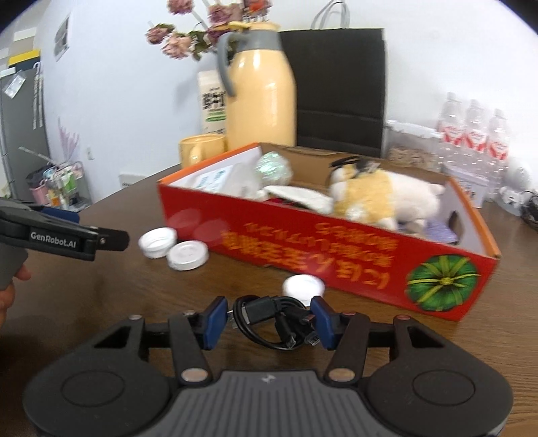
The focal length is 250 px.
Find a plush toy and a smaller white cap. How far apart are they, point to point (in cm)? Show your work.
Plush toy: at (380, 198), depth: about 18.5 cm
Smaller white cap: at (303, 286), depth: about 20.1 cm
Gap across the image: about 9.3 cm
Depth gap = 20.1 - 18.5 = 1.6 cm
Distance = sqrt(gap across the image^2 + depth gap^2) = sqrt(9.3^2 + 1.6^2) = 9.4 cm
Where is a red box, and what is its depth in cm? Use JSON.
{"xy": [336, 249], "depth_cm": 18.6}
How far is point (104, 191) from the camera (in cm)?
133.2
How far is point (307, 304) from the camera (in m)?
0.191
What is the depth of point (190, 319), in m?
0.092
